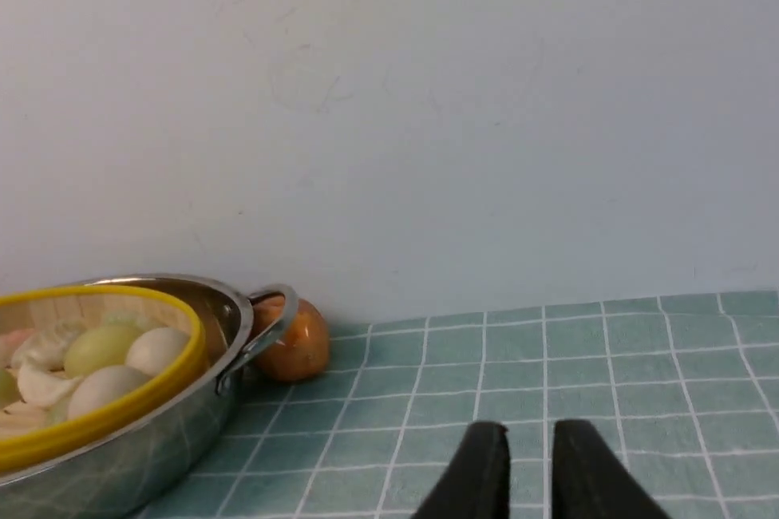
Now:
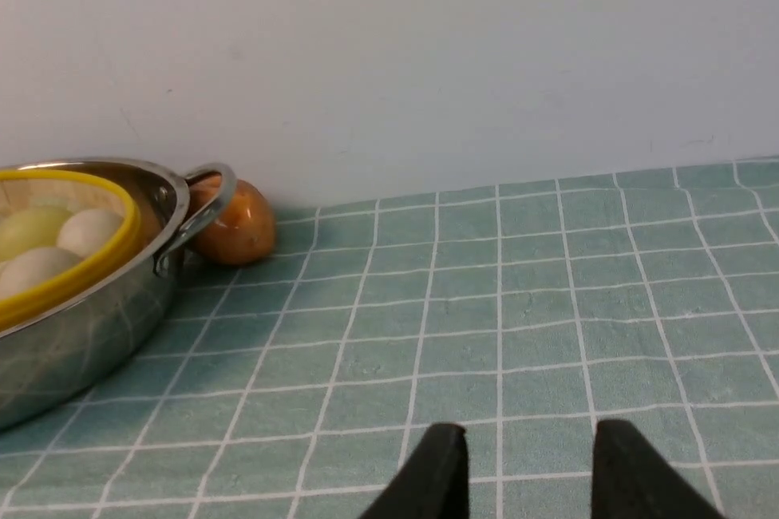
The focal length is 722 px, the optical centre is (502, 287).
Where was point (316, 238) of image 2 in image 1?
[367, 355]
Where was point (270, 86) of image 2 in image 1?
[333, 212]
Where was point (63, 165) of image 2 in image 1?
[135, 281]
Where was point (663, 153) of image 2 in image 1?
[707, 279]
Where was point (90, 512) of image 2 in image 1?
out of view
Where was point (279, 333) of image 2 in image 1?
[329, 454]
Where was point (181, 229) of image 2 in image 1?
[244, 350]
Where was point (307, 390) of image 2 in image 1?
[354, 518]
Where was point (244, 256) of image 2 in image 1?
[299, 373]
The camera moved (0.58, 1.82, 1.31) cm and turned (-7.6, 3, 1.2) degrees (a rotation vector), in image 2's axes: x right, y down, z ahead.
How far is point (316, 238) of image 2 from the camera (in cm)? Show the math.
Match in image 1: (367, 355)
Lens distortion: small
With the camera's turn undone = (367, 355) rotated by (7.6, -3, -1.2) degrees = (328, 262)
Disparity in y = 262 - 238 = 24 px
Pixels from centre = 262 - 287 = -25 px
Depth = (focal length * move down - pixels from centre * move ahead) / disparity = (722 * 1.82 - (-25) * 1.31) / 24 = (1314.04 - (-32.75)) / 24 = 1346.79 / 24 = 56.1 cm
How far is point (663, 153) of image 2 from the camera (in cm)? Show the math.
Match in image 1: (707, 279)
Lens distortion: small
With the camera's turn undone = (707, 279) rotated by (7.6, -3, -1.2) degrees = (667, 179)
Disparity in y = 179 - 153 = 26 px
Pixels from centre = 179 - 287 = -108 px
Depth = (focal length * move down - pixels from centre * move ahead) / disparity = (722 * 1.82 - (-108) * 1.31) / 26 = (1314.04 - (-141.48)) / 26 = 1455.52 / 26 = 56.0 cm
